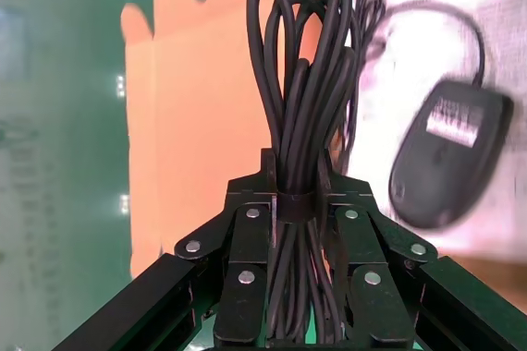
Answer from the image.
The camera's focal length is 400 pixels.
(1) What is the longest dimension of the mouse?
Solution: Around 10.1 cm.
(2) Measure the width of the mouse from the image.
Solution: Around 6.0 cm.
